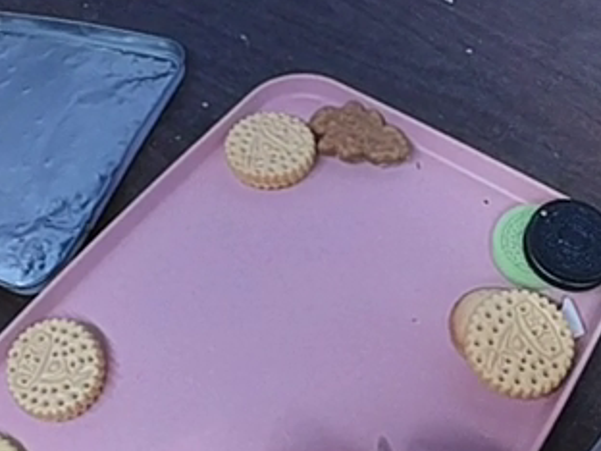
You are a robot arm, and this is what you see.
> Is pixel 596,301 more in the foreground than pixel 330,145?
Yes.
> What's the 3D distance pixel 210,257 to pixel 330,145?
Approx. 0.084m.
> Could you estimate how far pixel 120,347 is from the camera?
Approx. 0.288m.
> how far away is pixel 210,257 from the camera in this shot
Approx. 0.313m.
